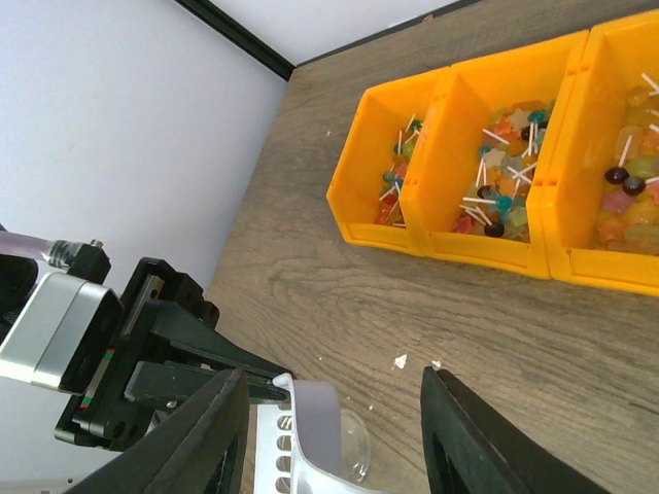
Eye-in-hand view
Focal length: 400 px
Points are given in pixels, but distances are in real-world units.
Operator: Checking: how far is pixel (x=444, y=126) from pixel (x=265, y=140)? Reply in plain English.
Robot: About 596 mm apart.
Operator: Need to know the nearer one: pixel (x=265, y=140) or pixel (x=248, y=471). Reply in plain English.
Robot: It's pixel (x=248, y=471).
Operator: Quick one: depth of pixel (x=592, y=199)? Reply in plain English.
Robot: Pixel (x=592, y=199) sits about 303 mm away.
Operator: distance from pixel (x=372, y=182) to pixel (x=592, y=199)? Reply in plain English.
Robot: Estimated: 240 mm.
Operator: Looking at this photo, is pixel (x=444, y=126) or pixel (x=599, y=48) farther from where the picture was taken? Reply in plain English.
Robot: Pixel (x=444, y=126).
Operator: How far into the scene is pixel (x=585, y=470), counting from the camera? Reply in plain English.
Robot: Somewhere near 272 mm.
